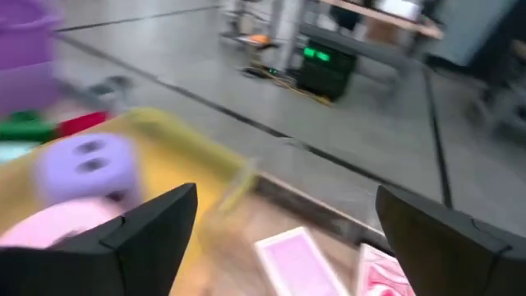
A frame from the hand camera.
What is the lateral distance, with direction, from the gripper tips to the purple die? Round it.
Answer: Around 0.17 m to the left.
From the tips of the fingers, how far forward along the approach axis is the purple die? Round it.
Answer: Looks like 0.13 m.
